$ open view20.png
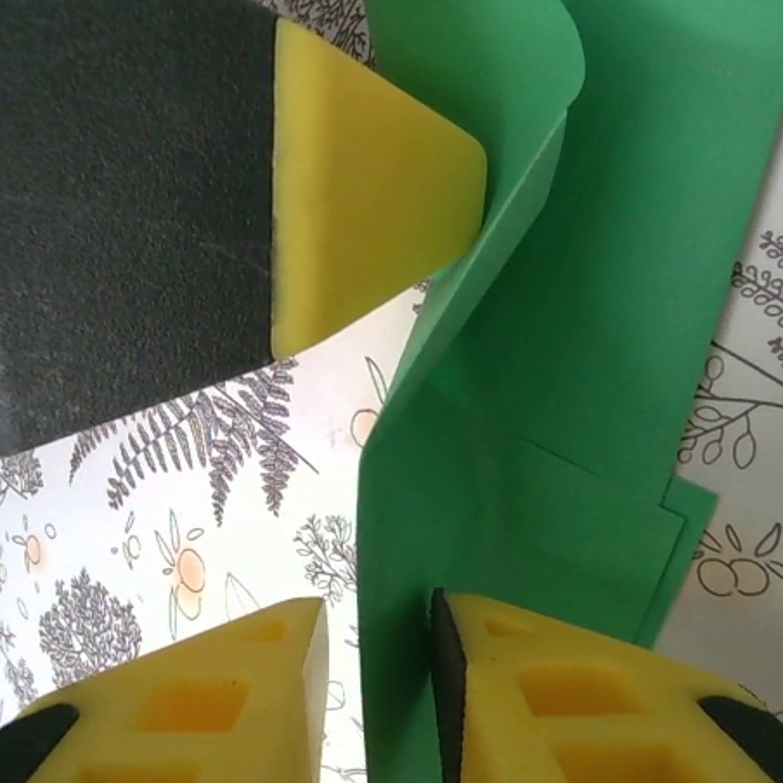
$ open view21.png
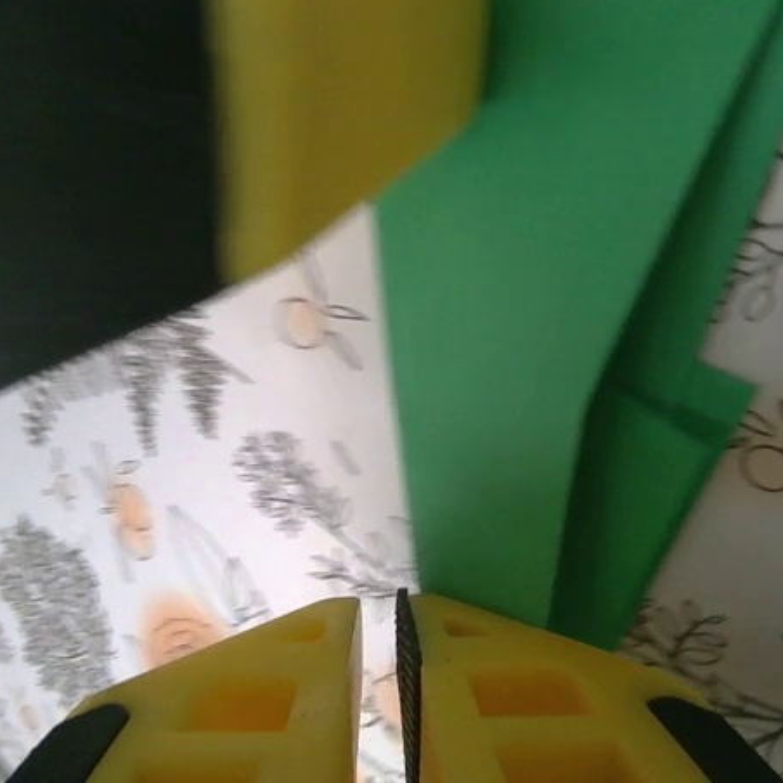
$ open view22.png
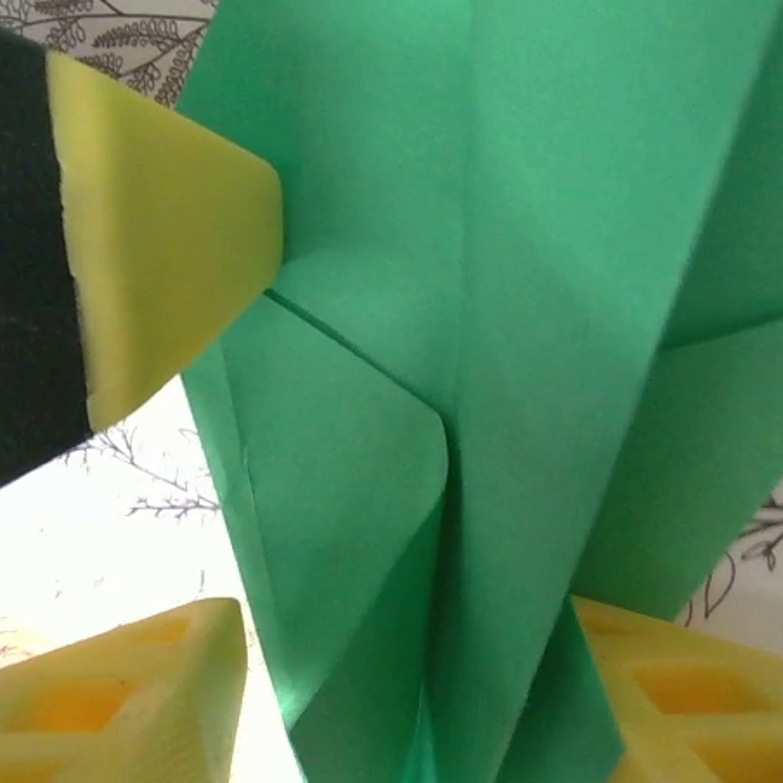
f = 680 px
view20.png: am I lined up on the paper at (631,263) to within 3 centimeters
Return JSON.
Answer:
{"value": false}
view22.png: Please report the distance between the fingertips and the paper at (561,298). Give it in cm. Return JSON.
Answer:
{"value_cm": 5.4}
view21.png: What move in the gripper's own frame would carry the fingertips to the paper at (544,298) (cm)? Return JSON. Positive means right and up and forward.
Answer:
{"right_cm": 1.8, "up_cm": 4.6, "forward_cm": 0.5}
